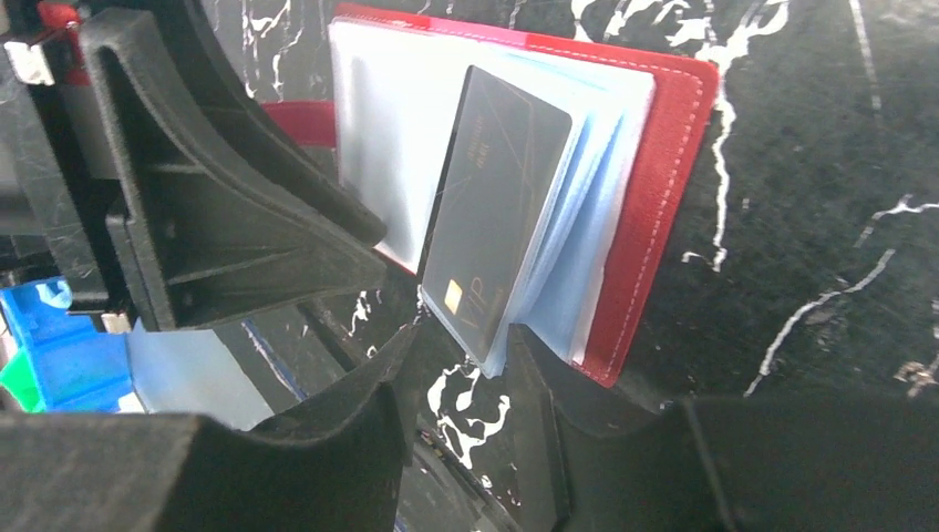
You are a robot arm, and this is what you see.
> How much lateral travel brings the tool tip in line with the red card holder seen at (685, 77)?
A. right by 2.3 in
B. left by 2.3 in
A.
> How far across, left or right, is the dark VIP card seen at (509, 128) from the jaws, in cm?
Right by 1.4 cm
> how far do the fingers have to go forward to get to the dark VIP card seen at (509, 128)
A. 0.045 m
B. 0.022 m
A.
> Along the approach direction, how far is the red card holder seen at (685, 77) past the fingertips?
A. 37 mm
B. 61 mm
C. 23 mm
A.
